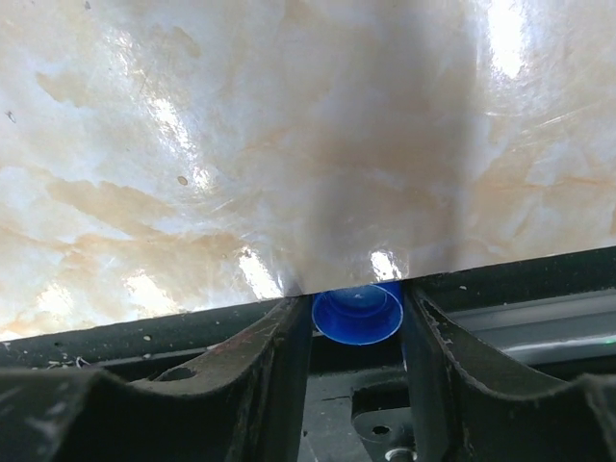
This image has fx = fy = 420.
Q: Say how far the tool tip is from the blue cap at <357, 315>. Use cm. Return JSON.
A: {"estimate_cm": 0.8}
Q: Say how far the tool tip is from the black rail at <586, 279>. Use cm. Return JSON.
A: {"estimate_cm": 7.9}
